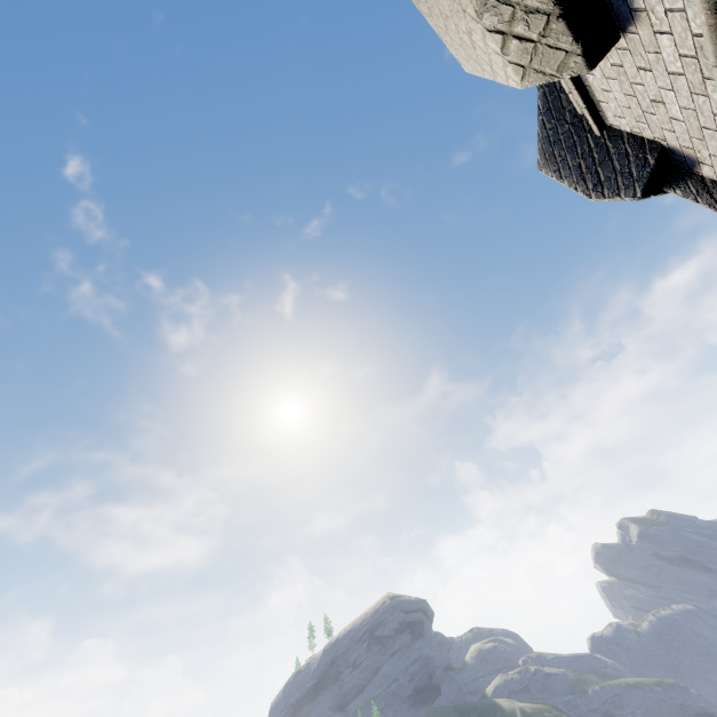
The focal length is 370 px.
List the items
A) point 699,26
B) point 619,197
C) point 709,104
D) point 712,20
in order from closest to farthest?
point 712,20
point 699,26
point 709,104
point 619,197

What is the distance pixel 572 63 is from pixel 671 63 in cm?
67

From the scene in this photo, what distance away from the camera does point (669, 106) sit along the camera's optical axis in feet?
10.2

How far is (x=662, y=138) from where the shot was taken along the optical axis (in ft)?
11.7

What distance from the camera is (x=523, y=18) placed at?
111 inches

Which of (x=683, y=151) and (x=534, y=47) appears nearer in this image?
(x=534, y=47)

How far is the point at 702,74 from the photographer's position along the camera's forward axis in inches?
101

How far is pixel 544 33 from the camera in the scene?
2.85 m

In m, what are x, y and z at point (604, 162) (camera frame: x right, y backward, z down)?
(2.89, -4.30, -2.32)

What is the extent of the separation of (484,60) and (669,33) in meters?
1.59

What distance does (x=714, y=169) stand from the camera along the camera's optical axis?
11.1ft

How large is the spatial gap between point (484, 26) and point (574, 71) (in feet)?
2.77

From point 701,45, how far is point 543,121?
2933mm

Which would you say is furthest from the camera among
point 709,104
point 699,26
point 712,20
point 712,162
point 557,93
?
point 557,93

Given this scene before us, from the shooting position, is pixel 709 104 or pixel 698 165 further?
pixel 698 165

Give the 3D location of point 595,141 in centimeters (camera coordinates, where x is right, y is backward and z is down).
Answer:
(281, -434, -260)

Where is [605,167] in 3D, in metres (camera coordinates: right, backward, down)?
(2.90, -4.30, -2.26)

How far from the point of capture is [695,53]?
2466 mm

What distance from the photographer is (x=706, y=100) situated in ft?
9.00

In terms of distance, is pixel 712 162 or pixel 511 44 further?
pixel 712 162

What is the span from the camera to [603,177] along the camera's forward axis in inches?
172

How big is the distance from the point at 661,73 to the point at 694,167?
3.97 ft

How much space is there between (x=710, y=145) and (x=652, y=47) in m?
1.06
